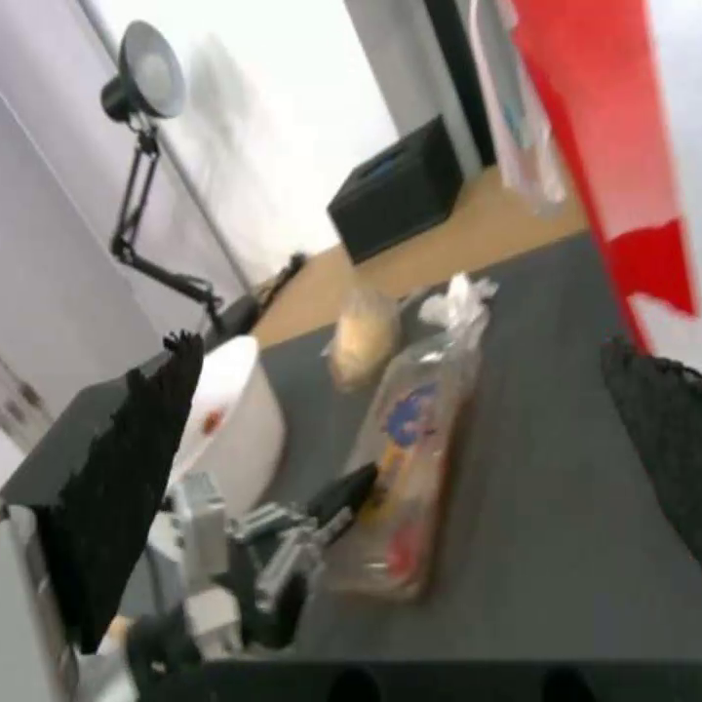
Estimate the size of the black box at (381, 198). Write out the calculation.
Real size ≈ 22.7 cm
Edges: (334, 222), (457, 160)
Size in pixels = sqrt((457 - 334)^2 + (222 - 160)^2) = 138 px
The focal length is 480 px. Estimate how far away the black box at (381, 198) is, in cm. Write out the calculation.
Depth = focal length * real size / size in pixels = 480 * 22.7 / 138 = 79.0 cm
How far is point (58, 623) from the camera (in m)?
0.070
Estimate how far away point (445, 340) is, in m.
0.493
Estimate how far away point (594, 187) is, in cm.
20.9
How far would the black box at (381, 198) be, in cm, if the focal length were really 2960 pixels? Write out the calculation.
Depth = focal length * real size / size in pixels = 2960 * 22.7 / 138 = 486.9 cm
